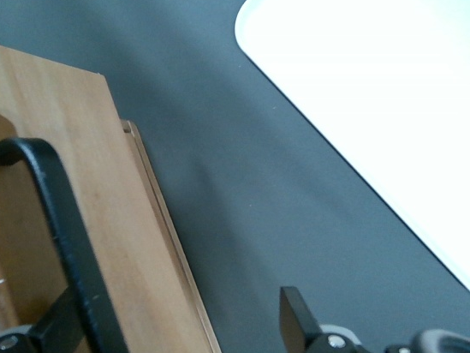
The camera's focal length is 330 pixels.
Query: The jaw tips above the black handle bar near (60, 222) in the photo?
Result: no
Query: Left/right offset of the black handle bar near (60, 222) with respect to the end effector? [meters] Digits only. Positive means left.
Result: 0.040
